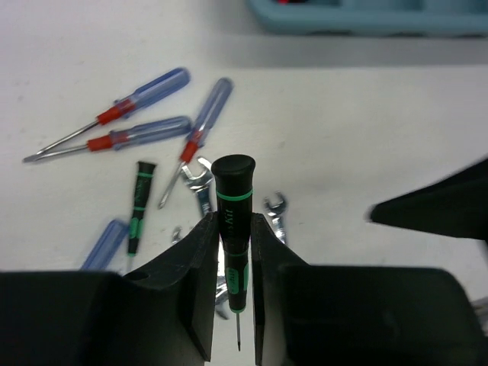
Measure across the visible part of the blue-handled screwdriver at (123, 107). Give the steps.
Physical span ≈ 17.9 cm
Endpoints: (23, 162), (188, 72)
Span in the image = √((188 − 23)² + (162 − 72)²) = 188 px
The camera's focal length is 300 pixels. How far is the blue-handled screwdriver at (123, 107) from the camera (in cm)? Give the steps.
Depth = focal length × physical span / span in the image = 300 × 17.9 / 188 = 28.6 cm
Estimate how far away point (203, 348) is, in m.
0.085
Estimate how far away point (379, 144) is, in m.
0.401
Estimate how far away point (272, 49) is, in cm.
35.4
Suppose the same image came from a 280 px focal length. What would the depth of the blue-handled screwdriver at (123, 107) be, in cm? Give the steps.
Depth = focal length × physical span / span in the image = 280 × 17.9 / 188 = 26.7 cm
